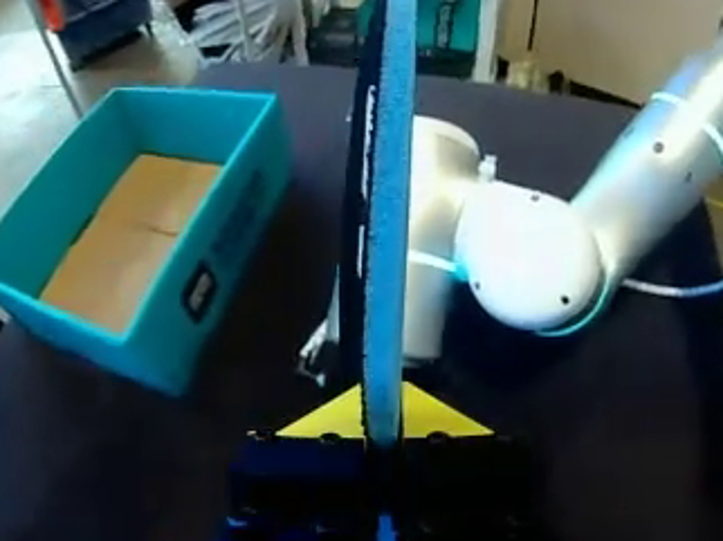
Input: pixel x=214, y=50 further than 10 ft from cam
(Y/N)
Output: N
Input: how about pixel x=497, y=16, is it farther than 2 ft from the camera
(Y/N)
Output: Y
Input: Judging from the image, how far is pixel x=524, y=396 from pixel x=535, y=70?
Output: Approximately 6.4 ft
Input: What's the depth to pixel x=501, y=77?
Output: Approximately 6.6 ft
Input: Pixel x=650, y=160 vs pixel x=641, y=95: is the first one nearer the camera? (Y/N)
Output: Y
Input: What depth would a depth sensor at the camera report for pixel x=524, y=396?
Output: Approximately 1.6 ft
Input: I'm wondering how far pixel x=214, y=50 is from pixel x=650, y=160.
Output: Approximately 6.2 ft
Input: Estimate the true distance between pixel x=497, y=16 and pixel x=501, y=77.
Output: Approximately 2.0 ft
